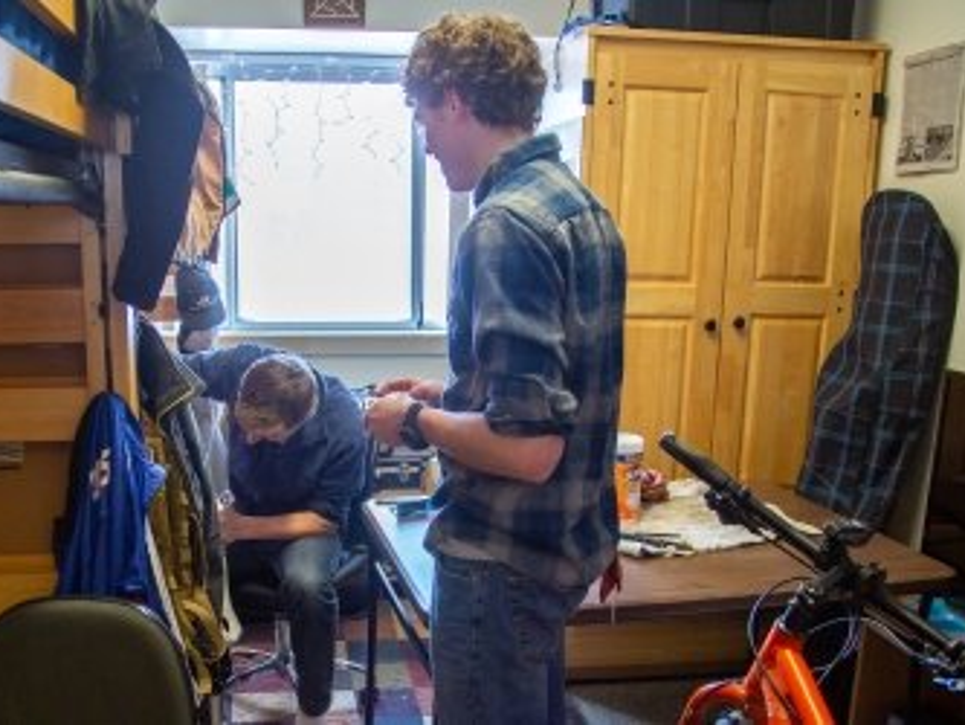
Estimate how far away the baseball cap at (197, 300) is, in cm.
257.8
